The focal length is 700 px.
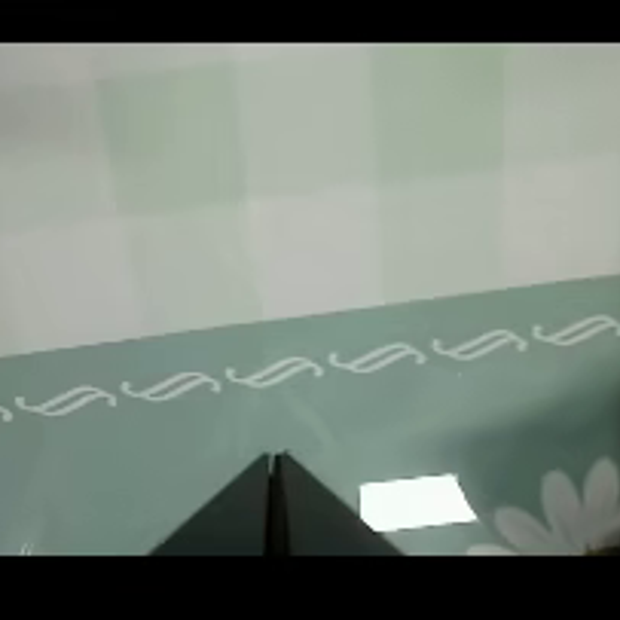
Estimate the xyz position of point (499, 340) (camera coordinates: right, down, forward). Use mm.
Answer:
(73, 12, 277)

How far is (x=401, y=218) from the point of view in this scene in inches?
9.95

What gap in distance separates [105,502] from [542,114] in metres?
0.215

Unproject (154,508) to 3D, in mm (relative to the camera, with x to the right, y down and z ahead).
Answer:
(-62, 79, 273)

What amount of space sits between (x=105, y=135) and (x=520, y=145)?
0.141 m

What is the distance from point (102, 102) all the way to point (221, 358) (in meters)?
0.097

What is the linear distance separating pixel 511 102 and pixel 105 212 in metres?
0.142

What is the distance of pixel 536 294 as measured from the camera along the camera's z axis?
0.895ft

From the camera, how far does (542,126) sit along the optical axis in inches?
9.82

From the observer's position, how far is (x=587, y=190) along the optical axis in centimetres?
26.1

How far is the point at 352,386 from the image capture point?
27.3cm

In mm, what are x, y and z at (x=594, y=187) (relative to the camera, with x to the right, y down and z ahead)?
(102, -44, 261)

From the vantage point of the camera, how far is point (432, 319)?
269 mm

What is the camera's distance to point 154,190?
0.234 metres

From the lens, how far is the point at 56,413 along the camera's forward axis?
253 millimetres

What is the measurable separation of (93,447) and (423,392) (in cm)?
13.0

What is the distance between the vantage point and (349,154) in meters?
0.241

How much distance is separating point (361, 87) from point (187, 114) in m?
0.058
